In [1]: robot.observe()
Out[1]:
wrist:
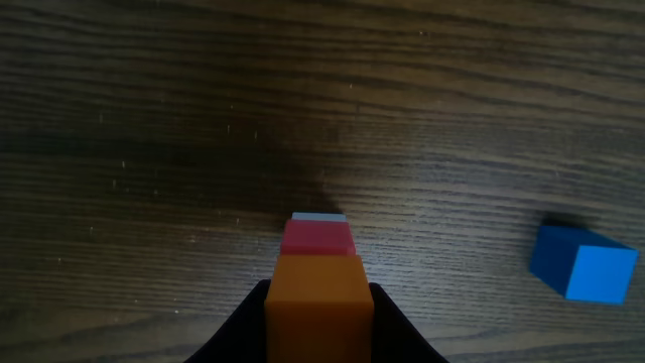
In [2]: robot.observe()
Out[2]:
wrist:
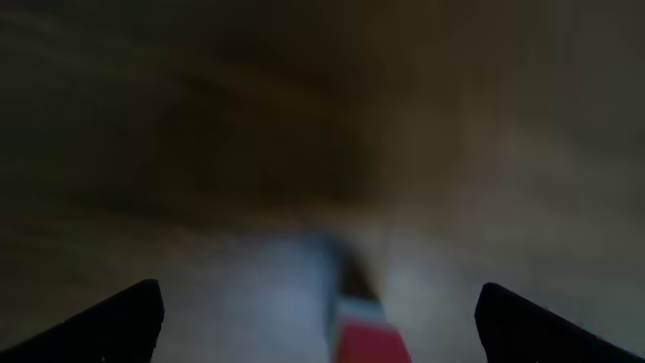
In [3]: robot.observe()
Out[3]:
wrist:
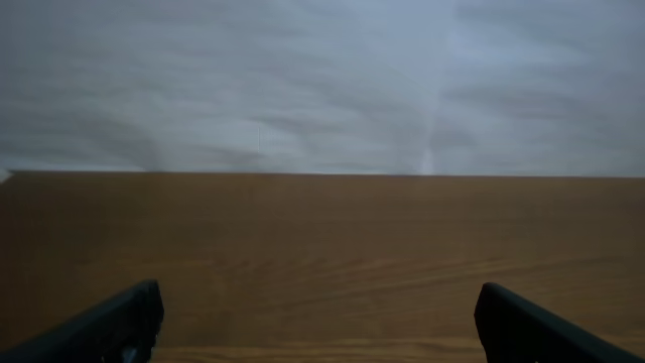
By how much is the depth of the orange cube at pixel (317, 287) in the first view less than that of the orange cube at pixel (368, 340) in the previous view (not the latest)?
4.1 cm.
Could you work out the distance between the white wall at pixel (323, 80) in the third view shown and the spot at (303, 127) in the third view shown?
9.4 cm.
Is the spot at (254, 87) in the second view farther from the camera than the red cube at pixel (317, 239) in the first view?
Yes.
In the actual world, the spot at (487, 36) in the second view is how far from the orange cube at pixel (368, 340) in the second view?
14.8 cm.
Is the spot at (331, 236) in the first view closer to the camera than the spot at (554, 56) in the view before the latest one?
Yes.
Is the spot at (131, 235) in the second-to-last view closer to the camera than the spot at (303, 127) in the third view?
Yes.
